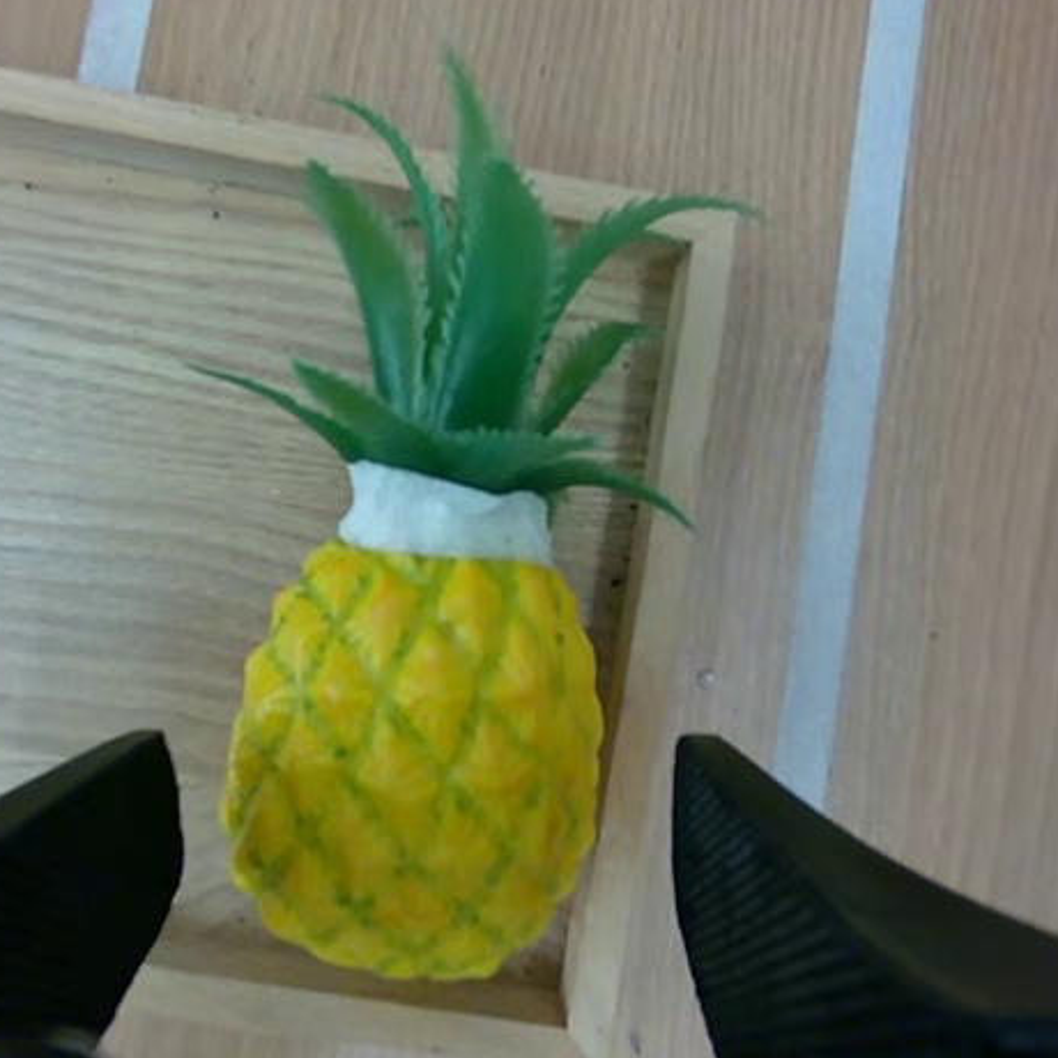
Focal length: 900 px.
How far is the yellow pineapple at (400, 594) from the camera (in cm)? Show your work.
Actual span ≈ 10.6 cm
Endpoints: (296, 943), (525, 178)
Span in the image = √((525 − 296)² + (943 − 178)²) = 799 px
Depth = focal length × actual span / span in the image = 900 × 10.6 / 799 = 11.9 cm
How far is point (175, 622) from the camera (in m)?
0.171
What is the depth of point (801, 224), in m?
0.189
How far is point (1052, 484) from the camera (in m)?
0.191
